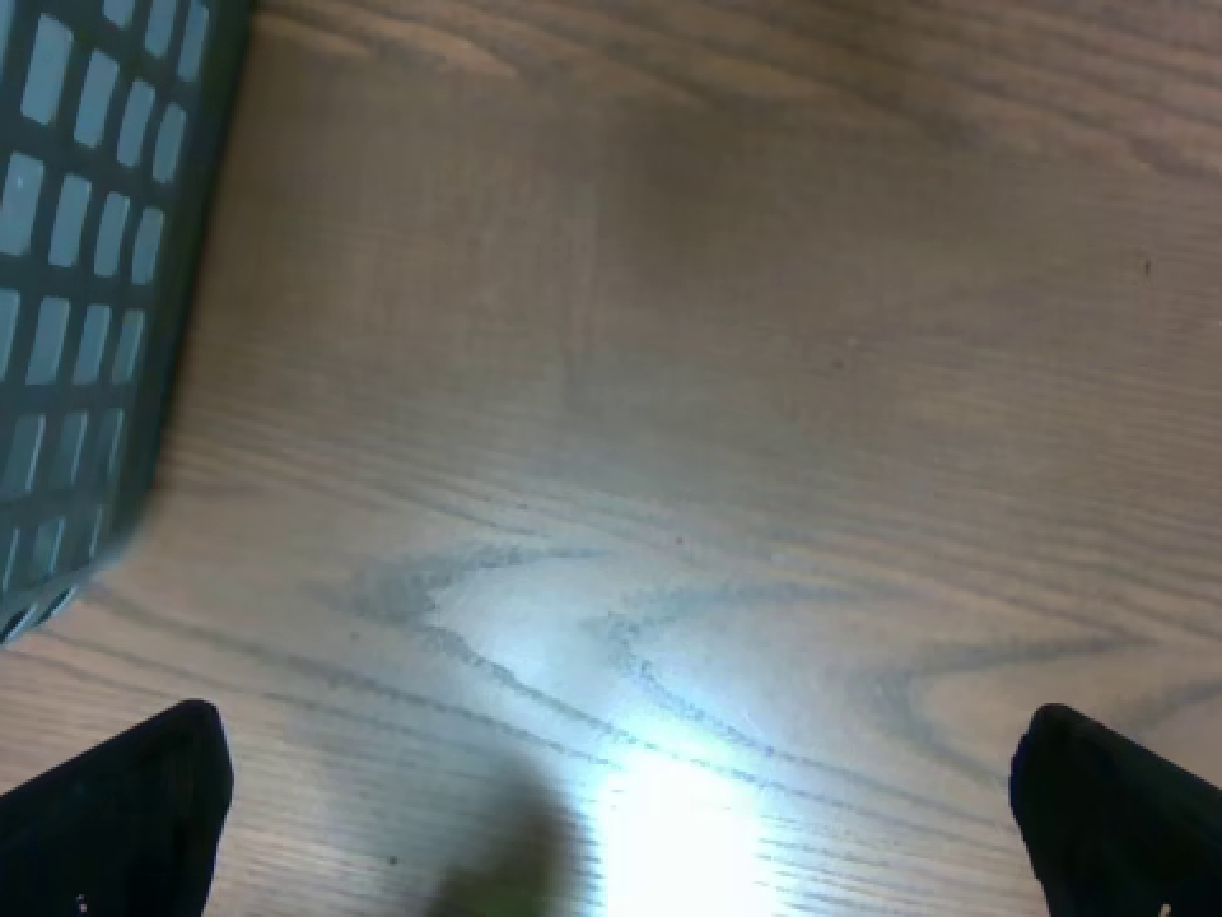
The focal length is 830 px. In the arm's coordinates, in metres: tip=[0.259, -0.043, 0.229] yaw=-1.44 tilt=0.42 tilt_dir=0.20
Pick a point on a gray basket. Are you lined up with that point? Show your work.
Gray basket: at (11, 118)
Where the gripper would land: (631, 520)
Offset right in the picture ≈ -0.159 m
Offset up in the picture ≈ 0.116 m
Picture right, in the arm's axes = (cos(yaw), sin(yaw)) = (cos(-1.44), sin(-1.44)) = (0.130, -0.991)
Picture up, in the arm's axes = (-sin(yaw), cos(yaw)) = (0.991, 0.130)
Move = offset right * picture right + offset up * picture up = -0.159 * (0.130, -0.991) + 0.116 * (0.991, 0.130) = (0.094, 0.173) m
Target = tip + move = (0.259, -0.043) + (0.094, 0.173) = (0.353, 0.130) m
Distance to move = sqrt(0.094^2 + 0.173^2) = 0.197 m
Lined up (within 0.02 m)? 0.197 >= 0.02, so no
